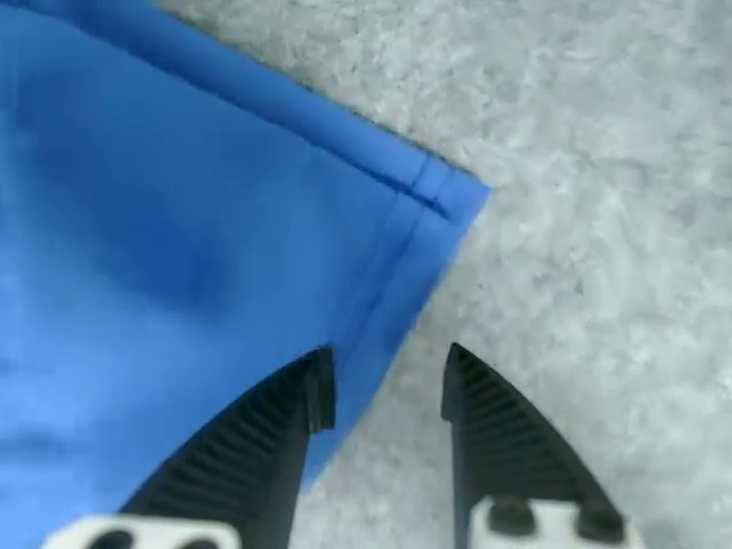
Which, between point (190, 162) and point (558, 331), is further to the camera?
point (558, 331)

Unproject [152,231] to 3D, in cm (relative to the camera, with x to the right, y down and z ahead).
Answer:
(-4.8, -1.0, 11.8)

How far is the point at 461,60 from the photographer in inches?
4.50

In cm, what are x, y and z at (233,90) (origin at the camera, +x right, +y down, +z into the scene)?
(-2.7, -3.8, 10.7)

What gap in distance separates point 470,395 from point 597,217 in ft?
0.183

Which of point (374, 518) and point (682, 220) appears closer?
point (682, 220)

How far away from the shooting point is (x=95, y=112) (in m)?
0.107

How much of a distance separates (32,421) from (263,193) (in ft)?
0.295

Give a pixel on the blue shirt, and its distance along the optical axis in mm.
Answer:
(173, 206), 116 mm

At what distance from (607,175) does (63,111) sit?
0.122m

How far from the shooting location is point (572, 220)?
0.422ft

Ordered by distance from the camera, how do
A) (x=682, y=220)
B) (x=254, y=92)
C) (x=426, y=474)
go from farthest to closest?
(x=426, y=474)
(x=682, y=220)
(x=254, y=92)

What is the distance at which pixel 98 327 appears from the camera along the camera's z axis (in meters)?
0.127

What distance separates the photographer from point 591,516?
7.6 centimetres

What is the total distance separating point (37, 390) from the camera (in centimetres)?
13.3

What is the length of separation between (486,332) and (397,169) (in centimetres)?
5.3

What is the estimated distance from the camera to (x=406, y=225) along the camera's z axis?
0.392ft

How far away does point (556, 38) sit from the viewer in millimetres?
113
